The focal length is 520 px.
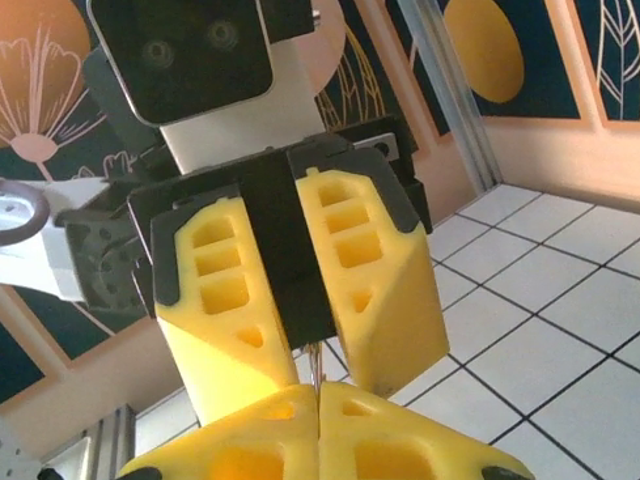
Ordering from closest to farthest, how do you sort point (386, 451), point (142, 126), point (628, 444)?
point (386, 451), point (142, 126), point (628, 444)

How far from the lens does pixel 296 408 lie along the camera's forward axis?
8.1cm

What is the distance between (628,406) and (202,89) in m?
0.443

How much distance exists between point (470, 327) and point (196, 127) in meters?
0.509

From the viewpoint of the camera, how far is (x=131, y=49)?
0.140 meters

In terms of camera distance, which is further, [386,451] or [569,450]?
[569,450]

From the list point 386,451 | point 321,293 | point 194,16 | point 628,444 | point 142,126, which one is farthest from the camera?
point 628,444

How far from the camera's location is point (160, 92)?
0.497ft

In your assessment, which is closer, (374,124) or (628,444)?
(374,124)

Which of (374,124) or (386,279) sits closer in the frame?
(386,279)

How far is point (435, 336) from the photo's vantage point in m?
0.116

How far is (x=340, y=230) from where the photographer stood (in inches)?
5.09

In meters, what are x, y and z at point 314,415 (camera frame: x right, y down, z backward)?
(-0.001, 0.026, -0.078)

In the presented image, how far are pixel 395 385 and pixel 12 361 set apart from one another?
0.821 m

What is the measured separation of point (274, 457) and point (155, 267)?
67 mm

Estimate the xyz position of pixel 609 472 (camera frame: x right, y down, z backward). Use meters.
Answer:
(0.217, 0.175, -0.395)

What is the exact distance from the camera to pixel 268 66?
154mm

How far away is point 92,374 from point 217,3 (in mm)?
786

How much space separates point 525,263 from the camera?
26.03 inches

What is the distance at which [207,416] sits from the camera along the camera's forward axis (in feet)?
0.374

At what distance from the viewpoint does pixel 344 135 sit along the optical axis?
0.180 metres

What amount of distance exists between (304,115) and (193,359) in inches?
3.83

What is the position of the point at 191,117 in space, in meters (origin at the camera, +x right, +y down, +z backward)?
(-0.040, -0.039, -0.160)
